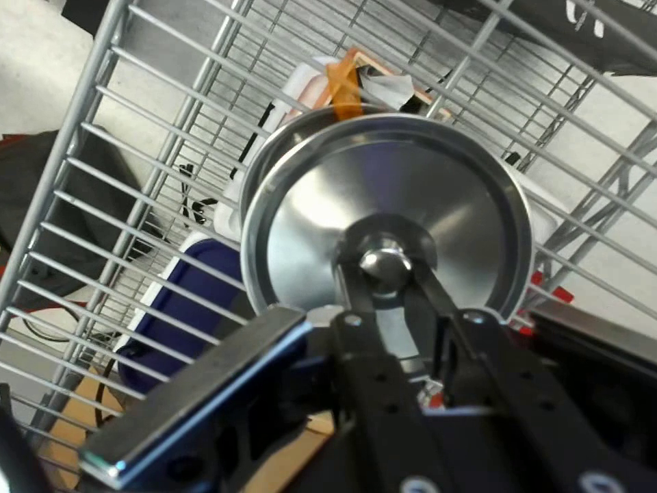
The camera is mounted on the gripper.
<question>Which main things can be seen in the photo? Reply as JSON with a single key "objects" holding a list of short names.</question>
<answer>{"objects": ["round metal lid", "metal wire rack", "black gripper", "dark blue object with a white edge", "orange item", "dark fabric"]}</answer>
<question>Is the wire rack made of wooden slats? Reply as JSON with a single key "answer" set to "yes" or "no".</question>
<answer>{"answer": "no"}</answer>
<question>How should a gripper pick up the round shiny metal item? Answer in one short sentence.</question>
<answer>Grip the knob at its centre firmly and lift it straight while keeping it level.</answer>
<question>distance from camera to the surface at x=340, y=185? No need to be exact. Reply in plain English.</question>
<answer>The depth is 18 centimeters.</answer>
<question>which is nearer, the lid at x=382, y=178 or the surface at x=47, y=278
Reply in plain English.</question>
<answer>I'd say the lid at x=382, y=178.</answer>
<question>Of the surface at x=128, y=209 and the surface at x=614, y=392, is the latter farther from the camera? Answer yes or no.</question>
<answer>no</answer>
